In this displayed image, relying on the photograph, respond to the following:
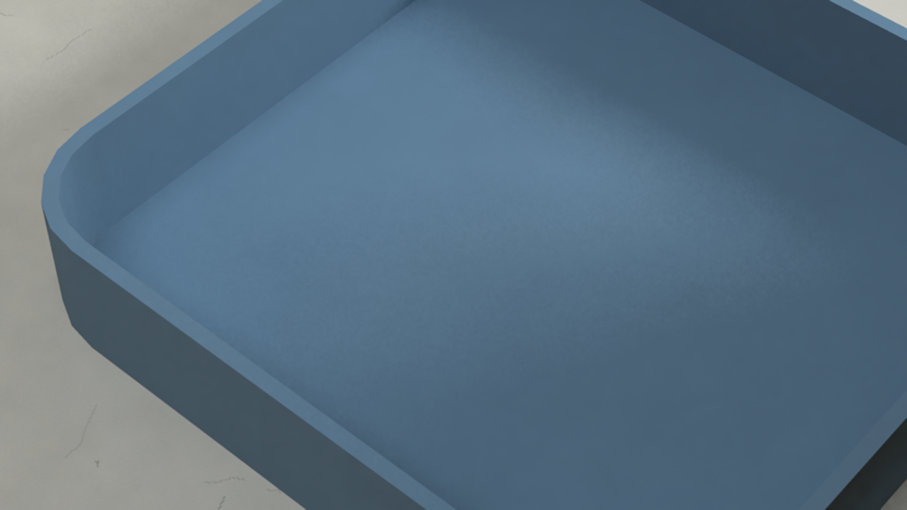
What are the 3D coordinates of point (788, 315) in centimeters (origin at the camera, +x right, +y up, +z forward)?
(12.7, -2.3, 74.3)

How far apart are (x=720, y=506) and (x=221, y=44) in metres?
0.264

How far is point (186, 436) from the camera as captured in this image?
70.7 centimetres

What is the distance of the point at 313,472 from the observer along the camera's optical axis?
663 millimetres

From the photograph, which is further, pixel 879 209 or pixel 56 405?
pixel 879 209

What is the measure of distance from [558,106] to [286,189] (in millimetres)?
121

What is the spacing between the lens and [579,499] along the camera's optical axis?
0.686 meters

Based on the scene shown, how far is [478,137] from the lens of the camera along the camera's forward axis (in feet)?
2.642

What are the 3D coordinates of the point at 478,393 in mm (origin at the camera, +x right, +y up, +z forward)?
(9, -51, 717)

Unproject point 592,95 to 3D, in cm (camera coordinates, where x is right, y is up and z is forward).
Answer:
(5.9, 6.7, 82.3)

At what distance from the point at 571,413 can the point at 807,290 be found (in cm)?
11.0

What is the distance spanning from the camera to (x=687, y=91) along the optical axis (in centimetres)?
82.5

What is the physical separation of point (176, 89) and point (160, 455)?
0.148 m

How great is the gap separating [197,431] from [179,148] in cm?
13.0

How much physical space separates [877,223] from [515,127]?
0.152 m

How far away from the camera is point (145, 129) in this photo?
756 millimetres

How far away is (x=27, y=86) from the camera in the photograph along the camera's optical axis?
32.61 inches

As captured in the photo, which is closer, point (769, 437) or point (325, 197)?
point (769, 437)

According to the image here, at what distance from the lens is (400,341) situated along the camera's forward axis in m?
0.733

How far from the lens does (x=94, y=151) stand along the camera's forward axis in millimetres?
738
